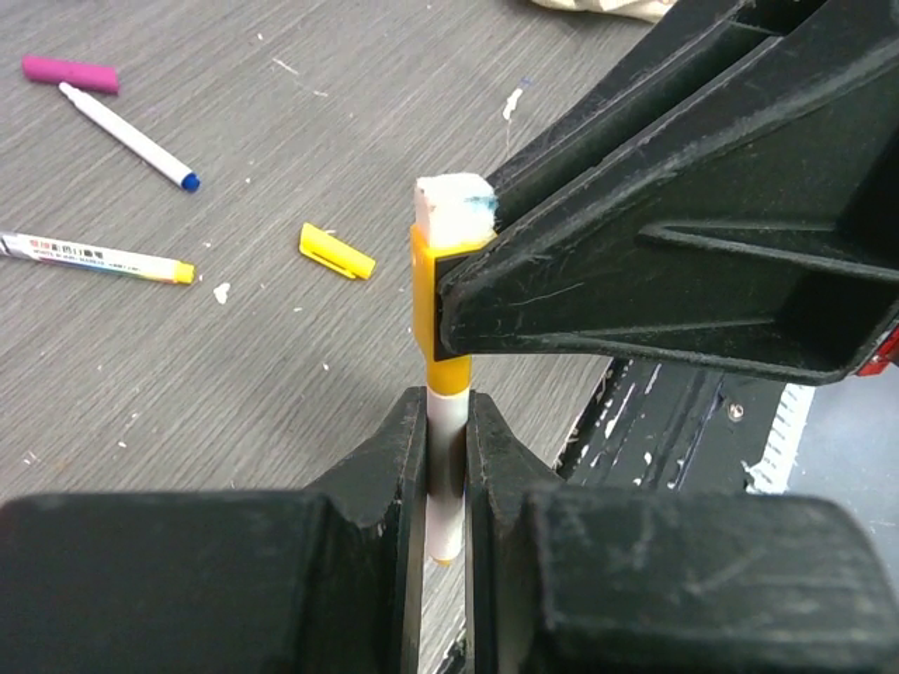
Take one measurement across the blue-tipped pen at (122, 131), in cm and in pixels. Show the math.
True span ≈ 8.5 cm
Opposite edges: (59, 85), (198, 187)
Apparent span = √((198 - 59)² + (187 - 85)²) = 172 px
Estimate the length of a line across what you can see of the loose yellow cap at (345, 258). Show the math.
True span ≈ 4.2 cm
Opposite edges: (300, 236), (373, 272)
Apparent span = √((373 - 300)² + (272 - 236)²) = 81 px
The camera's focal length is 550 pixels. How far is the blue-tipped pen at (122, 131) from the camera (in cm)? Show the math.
Depth = focal length × true span / apparent span = 550 × 8.5 / 172 = 27.2 cm
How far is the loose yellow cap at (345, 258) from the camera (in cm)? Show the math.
Depth = focal length × true span / apparent span = 550 × 4.2 / 81 = 28.5 cm
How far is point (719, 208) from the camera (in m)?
0.088
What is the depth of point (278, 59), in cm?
33.0
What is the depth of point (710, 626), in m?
0.030
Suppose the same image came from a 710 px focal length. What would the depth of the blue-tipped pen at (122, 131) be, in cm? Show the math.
Depth = focal length × true span / apparent span = 710 × 8.5 / 172 = 35.1 cm
